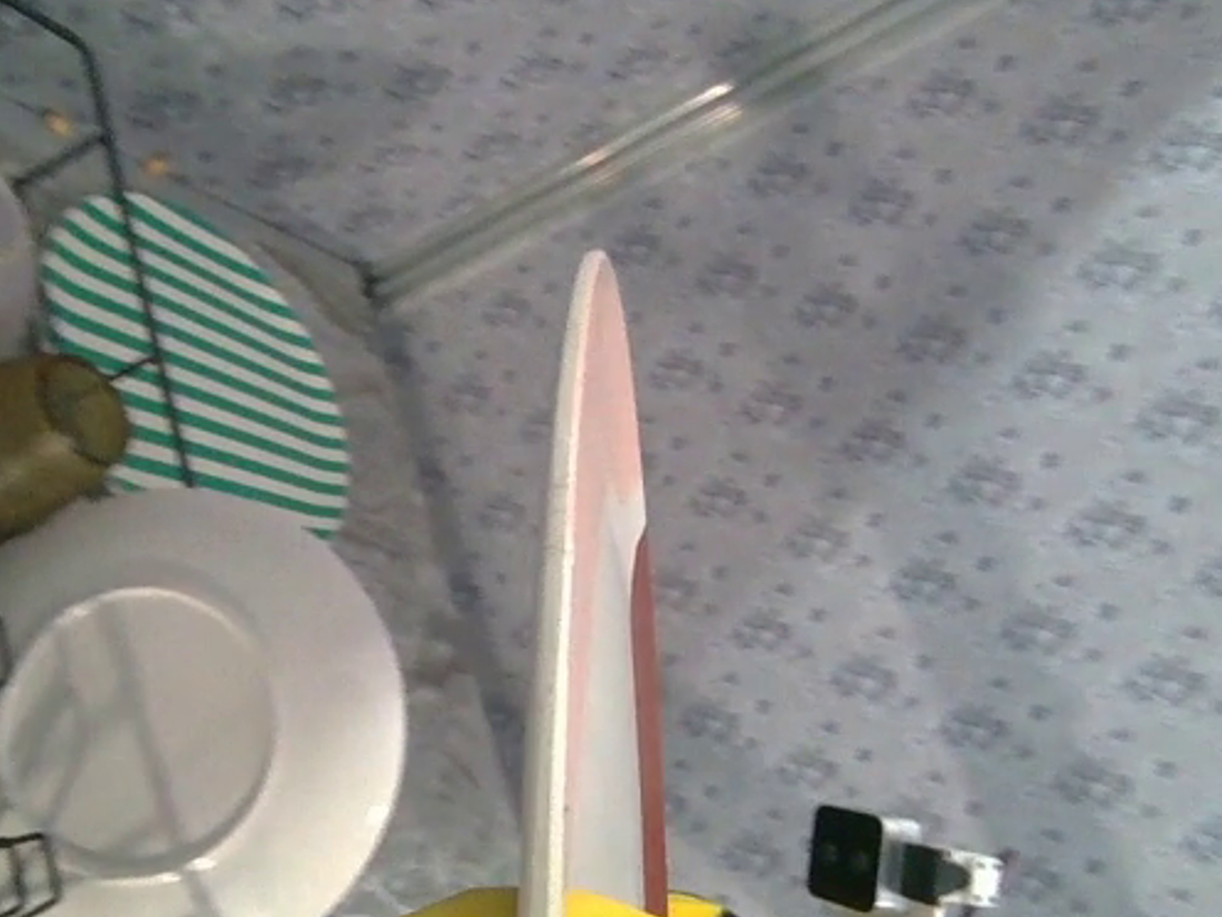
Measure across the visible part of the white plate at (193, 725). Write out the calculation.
Real span ~ 15.7 cm
Opposite edges: (4, 684), (388, 819)
Span in the image = sqrt((388 - 4)**2 + (819 - 684)**2) = 407 px
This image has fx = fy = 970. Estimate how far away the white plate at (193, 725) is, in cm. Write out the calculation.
Distance = focal length * real span / span in the image = 970 * 15.7 / 407 = 37.4 cm
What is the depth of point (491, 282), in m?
0.898
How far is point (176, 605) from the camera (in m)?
0.376
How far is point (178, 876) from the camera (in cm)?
35.9
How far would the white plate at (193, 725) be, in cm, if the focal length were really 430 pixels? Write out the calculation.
Distance = focal length * real span / span in the image = 430 * 15.7 / 407 = 16.6 cm
